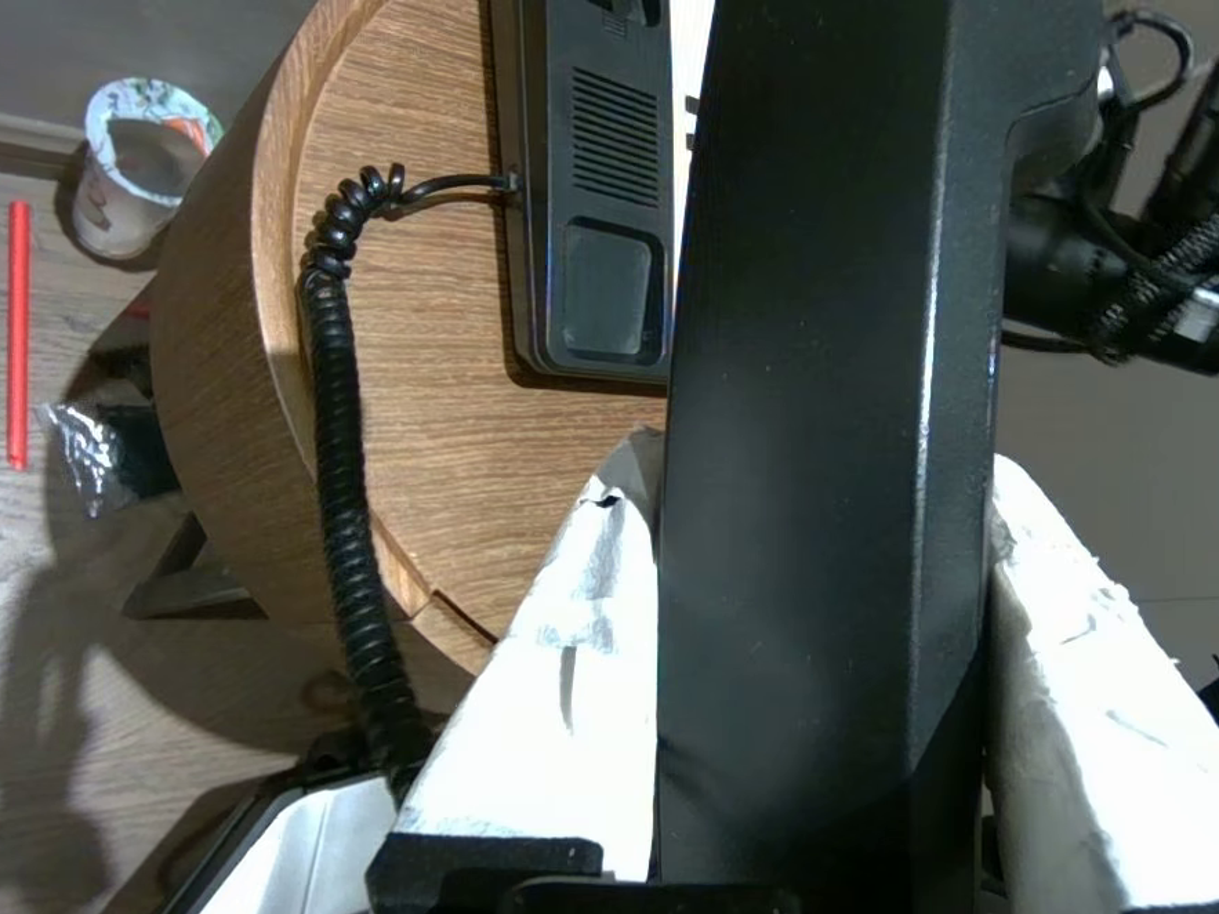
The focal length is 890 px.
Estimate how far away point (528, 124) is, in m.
0.36
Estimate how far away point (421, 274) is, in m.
0.36
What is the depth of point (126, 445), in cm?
78.1
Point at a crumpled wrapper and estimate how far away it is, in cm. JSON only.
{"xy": [80, 443], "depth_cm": 75.8}
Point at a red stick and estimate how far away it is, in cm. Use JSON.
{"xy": [18, 337], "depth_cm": 74.4}
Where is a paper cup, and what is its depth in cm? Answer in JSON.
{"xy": [135, 167], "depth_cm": 67.7}
